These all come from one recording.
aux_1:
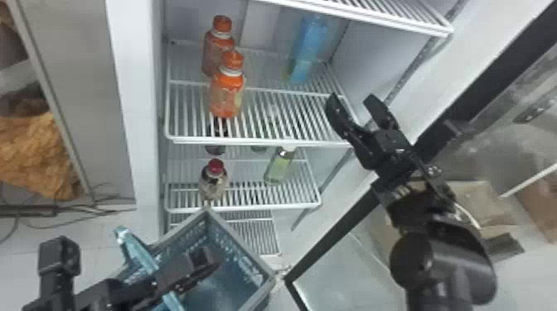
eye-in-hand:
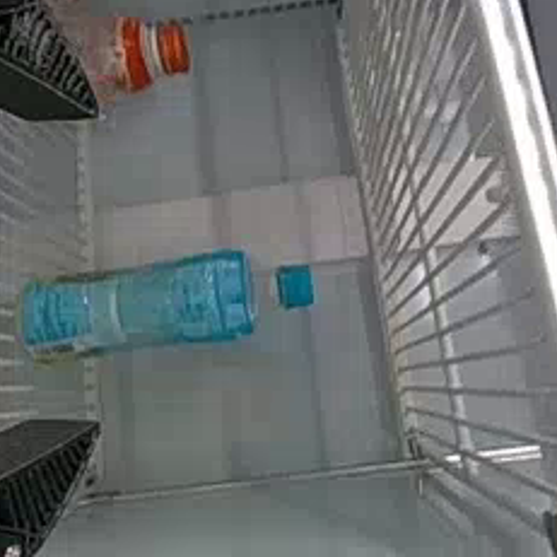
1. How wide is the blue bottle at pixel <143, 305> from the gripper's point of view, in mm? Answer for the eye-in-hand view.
56
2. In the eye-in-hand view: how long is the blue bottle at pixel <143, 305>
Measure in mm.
160
